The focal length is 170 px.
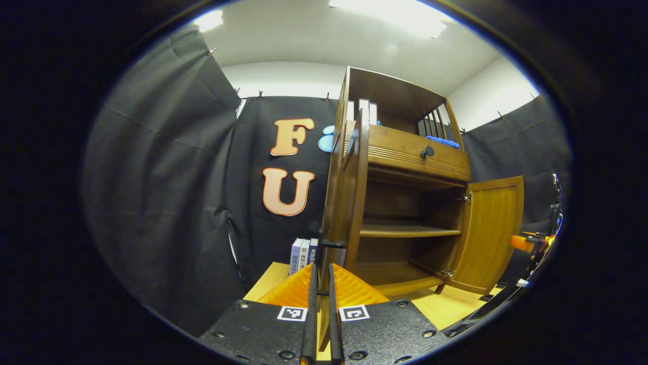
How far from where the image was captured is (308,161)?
943 millimetres

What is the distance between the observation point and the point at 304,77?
1.18 metres

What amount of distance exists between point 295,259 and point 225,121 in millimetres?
971

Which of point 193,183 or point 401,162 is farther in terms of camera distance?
point 193,183

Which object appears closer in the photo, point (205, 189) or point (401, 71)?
point (205, 189)

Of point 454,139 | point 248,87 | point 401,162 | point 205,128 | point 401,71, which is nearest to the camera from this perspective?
point 401,162

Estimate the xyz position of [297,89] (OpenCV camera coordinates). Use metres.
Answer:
(-0.201, -0.871, 1.078)

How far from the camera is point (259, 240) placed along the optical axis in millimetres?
925

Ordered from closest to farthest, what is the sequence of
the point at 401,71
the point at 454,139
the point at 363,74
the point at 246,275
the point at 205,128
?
1. the point at 454,139
2. the point at 363,74
3. the point at 205,128
4. the point at 246,275
5. the point at 401,71

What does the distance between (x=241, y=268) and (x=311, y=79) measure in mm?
1814

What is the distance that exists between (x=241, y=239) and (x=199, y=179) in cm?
50.3

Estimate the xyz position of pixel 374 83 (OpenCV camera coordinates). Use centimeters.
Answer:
(25.7, -57.9, 63.1)

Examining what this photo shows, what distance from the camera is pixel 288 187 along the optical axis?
93.0cm

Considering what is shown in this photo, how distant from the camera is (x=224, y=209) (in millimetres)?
807

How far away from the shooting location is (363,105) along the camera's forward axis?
0.55m

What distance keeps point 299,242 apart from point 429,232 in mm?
504

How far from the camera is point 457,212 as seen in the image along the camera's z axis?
0.48 meters

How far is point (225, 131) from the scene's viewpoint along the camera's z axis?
81.5 centimetres

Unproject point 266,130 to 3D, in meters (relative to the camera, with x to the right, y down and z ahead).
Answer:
(-0.378, -0.419, 0.968)

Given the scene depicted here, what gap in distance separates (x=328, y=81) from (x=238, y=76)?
1058 millimetres

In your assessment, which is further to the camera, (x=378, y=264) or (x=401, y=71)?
(x=401, y=71)

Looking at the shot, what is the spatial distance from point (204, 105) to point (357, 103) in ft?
2.55

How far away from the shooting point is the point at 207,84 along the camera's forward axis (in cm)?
53.7
